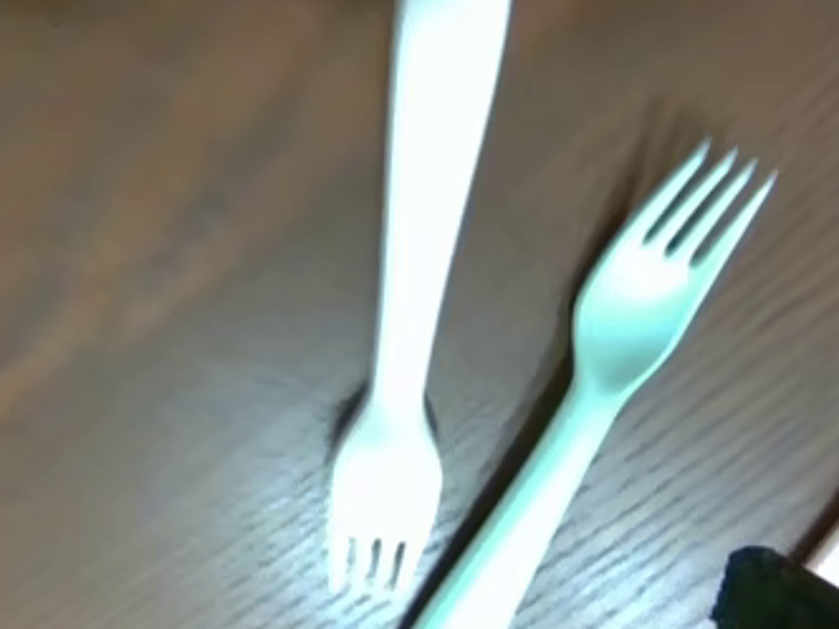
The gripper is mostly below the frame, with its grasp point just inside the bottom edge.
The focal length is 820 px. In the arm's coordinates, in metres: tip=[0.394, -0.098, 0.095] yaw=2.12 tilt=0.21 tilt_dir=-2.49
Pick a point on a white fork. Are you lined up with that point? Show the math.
White fork: at (453, 6)
Where the gripper would land: (338, 353)
Error right in the image ≈ 0.024 m
Error up in the image ≈ 0.077 m
Image right, in the arm's axes = (cos(yaw), sin(yaw)) = (cos(2.12), sin(2.12)) = (-0.522, 0.853)
Image up, in the arm's axes = (-sin(yaw), cos(yaw)) = (-0.853, -0.522)
Move = error right × image right + error up × image up = 0.024 × (-0.522, 0.853) + 0.077 × (-0.853, -0.522) = (-0.078, -0.020) m
Goal = tip + move = (0.394, -0.098) + (-0.078, -0.020) = (0.316, -0.118) m
Length of the move = √((-0.078)² + (-0.020)²) = 0.081 m
Lined up (within 0.02 m)? 0.081 ≥ 0.02, so no
